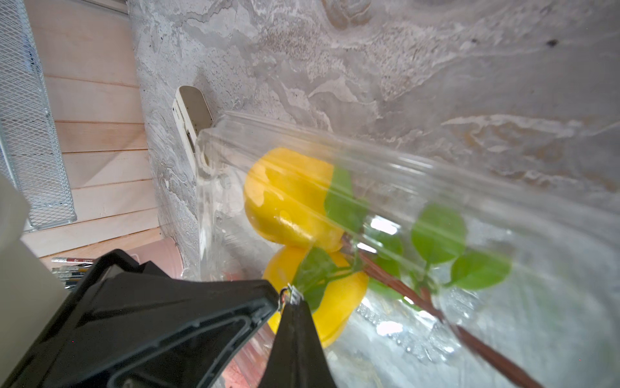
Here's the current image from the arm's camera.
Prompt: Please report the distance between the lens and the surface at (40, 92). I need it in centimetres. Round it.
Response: 31 centimetres

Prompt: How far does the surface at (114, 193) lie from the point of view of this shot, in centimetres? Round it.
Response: 48 centimetres

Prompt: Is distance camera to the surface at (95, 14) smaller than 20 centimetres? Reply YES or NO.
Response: NO

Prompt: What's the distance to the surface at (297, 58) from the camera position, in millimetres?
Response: 158 millimetres

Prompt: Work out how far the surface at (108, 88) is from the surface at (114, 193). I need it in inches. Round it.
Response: 8 inches

